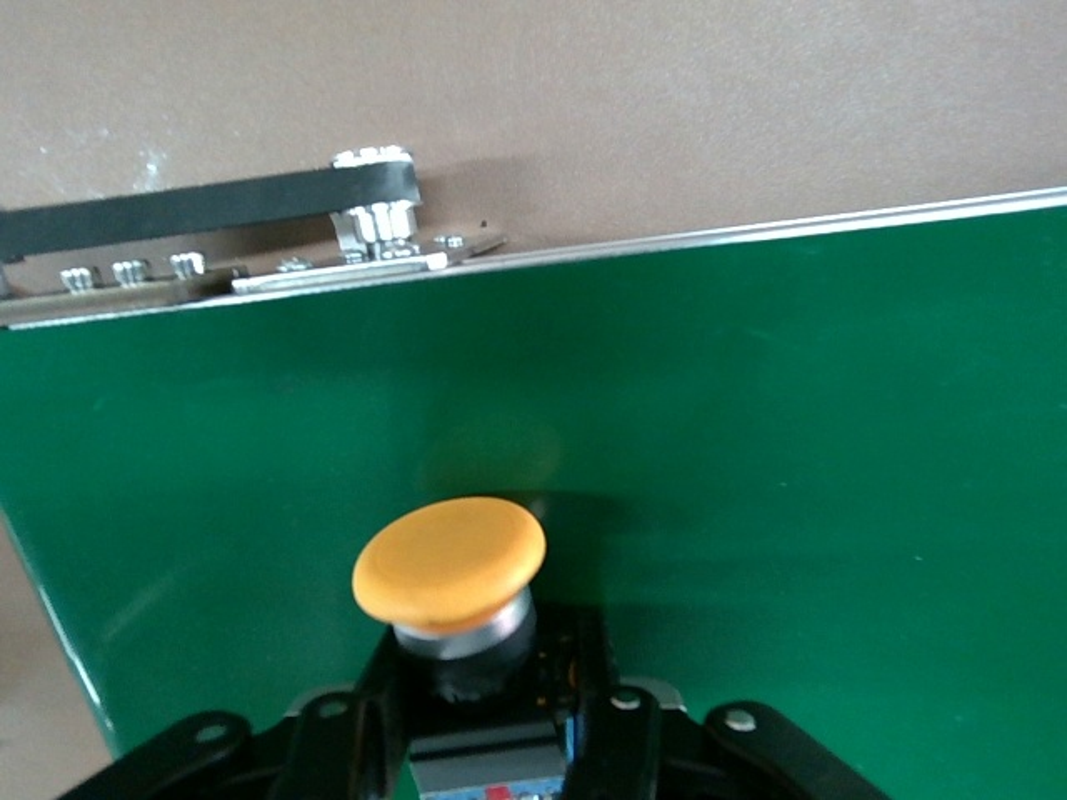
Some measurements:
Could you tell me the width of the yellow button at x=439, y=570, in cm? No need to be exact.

It measures about 4 centimeters.

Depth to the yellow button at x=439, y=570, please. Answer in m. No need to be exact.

Its depth is about 0.13 meters.

